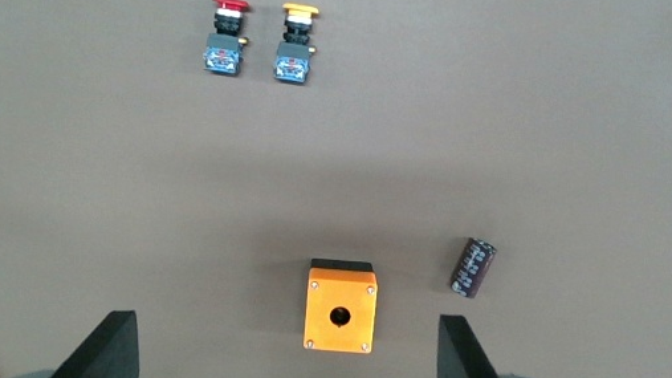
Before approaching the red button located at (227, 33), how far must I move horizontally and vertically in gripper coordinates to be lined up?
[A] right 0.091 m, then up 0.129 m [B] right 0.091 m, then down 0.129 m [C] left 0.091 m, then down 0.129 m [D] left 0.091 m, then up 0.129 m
[D]
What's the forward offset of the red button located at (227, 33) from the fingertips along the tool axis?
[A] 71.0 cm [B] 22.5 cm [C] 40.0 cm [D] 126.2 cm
[C]
